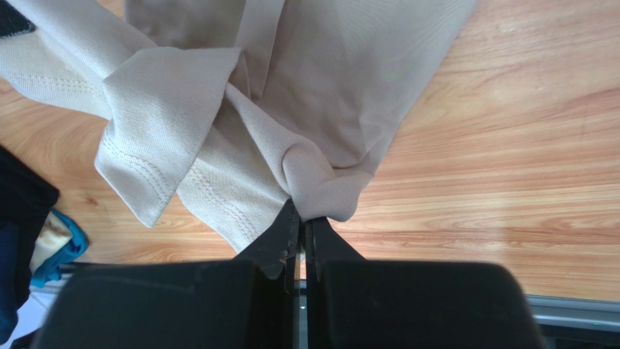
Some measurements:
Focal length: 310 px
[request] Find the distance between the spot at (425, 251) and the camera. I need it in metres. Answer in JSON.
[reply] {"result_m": 0.257}
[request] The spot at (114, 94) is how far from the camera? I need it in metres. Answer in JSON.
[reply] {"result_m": 0.125}
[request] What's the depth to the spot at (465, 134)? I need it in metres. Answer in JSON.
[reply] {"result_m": 0.194}
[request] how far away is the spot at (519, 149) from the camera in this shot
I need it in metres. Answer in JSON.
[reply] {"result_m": 0.188}
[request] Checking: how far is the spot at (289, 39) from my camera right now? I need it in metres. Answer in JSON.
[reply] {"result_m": 0.181}
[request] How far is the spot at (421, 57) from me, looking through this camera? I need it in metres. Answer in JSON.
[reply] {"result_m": 0.168}
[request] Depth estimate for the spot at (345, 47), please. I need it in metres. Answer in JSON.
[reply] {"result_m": 0.175}
